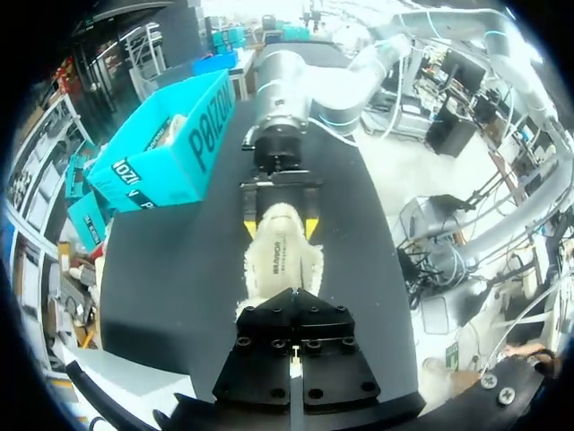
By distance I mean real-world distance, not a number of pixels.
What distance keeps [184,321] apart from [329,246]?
289 mm

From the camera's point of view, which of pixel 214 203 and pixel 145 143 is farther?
pixel 145 143

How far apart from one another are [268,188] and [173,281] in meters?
0.244

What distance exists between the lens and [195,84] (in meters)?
0.435

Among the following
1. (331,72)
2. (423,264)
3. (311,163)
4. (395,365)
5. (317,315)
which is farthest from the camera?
(423,264)

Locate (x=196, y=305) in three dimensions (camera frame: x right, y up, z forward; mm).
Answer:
(-163, -141, 269)

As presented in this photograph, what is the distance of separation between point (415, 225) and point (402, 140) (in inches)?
49.06

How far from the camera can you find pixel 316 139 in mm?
466

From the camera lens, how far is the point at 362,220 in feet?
1.157

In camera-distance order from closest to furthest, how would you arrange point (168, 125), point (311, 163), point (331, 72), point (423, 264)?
1. point (331, 72)
2. point (311, 163)
3. point (168, 125)
4. point (423, 264)

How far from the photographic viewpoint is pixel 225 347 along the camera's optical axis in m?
0.239

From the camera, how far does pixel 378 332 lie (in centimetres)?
25.3

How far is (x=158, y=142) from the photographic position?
47.2cm

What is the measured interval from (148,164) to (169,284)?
0.217 m

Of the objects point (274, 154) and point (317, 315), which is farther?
point (274, 154)

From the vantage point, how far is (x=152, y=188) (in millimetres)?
297

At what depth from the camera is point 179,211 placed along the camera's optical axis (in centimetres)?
35.3

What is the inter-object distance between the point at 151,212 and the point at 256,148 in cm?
29.6

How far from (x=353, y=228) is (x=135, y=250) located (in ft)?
1.517

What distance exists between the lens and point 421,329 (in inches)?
29.34

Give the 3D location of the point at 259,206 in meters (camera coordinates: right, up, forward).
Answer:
(-0.055, 0.026, 0.310)

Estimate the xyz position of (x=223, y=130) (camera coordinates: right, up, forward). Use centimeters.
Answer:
(-19.6, 25.9, 46.7)

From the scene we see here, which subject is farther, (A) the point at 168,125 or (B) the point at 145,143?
(A) the point at 168,125
